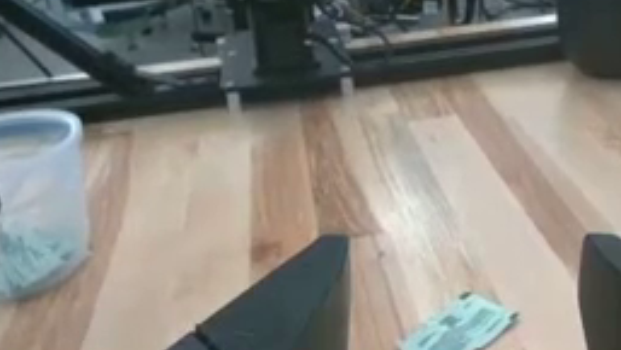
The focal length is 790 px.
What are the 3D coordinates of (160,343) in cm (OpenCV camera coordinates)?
(-7.6, 8.7, 42.1)

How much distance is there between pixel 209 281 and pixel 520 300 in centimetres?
17.9

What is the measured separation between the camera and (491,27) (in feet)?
2.740

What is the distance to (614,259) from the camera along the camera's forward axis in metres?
0.093

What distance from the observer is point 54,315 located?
0.459 m

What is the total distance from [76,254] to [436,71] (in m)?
0.418

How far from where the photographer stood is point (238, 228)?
53.0 centimetres

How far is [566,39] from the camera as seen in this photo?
73.0 cm

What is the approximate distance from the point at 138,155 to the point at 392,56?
284 mm

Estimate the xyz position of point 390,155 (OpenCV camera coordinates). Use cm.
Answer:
(6.3, -1.5, 60.6)

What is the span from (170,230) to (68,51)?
286 mm

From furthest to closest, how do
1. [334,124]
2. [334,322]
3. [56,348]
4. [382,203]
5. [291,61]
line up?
[291,61] → [334,124] → [382,203] → [56,348] → [334,322]

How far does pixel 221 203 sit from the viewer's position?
1.850 feet

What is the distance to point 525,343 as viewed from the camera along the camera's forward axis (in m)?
0.381

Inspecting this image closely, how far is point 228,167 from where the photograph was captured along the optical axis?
62.2 centimetres

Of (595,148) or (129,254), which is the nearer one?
(129,254)

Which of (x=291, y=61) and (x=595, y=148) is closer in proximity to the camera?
(x=595, y=148)

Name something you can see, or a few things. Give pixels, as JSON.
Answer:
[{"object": "clear cup", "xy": [10, 194]}]
